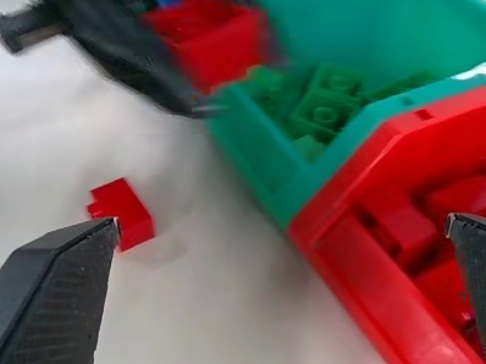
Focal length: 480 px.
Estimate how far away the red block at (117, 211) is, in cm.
23.6
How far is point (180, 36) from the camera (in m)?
0.162
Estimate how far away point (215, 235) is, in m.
0.242
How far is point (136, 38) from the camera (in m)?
0.156
